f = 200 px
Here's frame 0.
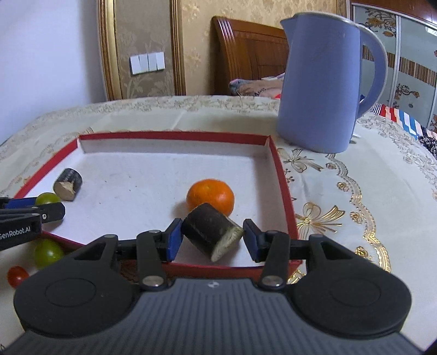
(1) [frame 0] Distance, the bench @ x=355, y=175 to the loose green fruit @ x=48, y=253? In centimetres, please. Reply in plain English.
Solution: That's roughly 37.7 cm.
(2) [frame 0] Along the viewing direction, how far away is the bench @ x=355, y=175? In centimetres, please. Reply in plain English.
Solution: Roughly 24.4 cm.
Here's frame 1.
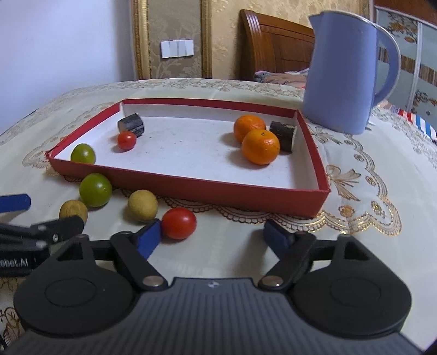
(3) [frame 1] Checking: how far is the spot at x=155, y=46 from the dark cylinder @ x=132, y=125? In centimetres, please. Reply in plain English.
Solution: Estimated: 77.8 cm.
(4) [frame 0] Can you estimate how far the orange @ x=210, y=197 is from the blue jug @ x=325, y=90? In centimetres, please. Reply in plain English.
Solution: My estimate is 24.0 cm.
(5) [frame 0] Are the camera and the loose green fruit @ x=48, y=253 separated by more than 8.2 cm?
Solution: Yes
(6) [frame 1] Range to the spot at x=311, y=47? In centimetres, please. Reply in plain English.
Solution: The spot at x=311, y=47 sits about 121.8 cm away.
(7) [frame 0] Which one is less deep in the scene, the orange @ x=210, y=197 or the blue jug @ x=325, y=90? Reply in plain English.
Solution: The orange is closer to the camera.
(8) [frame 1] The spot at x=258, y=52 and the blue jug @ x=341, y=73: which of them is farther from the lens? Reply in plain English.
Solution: The spot at x=258, y=52 is the farther one.
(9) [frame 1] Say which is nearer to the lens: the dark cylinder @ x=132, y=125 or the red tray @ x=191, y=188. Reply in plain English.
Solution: The red tray, it seems.
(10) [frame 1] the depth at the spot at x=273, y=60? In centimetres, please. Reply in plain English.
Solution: 109.0 cm, roughly.
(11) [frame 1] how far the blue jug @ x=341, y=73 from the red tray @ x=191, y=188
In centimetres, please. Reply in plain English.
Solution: Around 32.0 cm.
